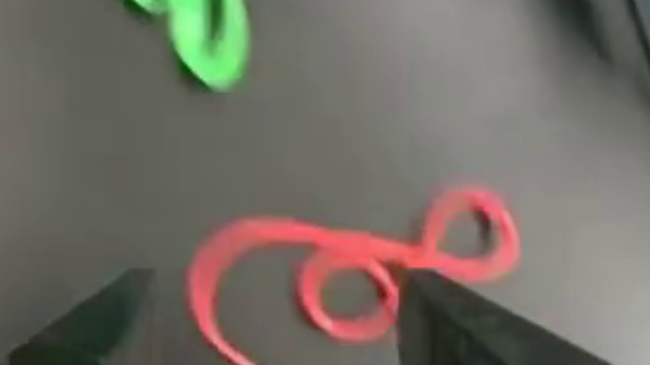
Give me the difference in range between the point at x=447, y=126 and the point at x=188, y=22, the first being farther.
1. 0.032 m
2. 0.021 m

1.

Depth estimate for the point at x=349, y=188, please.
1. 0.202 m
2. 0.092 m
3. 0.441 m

1.

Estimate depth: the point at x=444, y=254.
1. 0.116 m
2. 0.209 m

2.

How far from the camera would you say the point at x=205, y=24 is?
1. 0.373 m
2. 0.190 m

2.

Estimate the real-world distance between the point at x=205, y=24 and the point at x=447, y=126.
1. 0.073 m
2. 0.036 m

1.

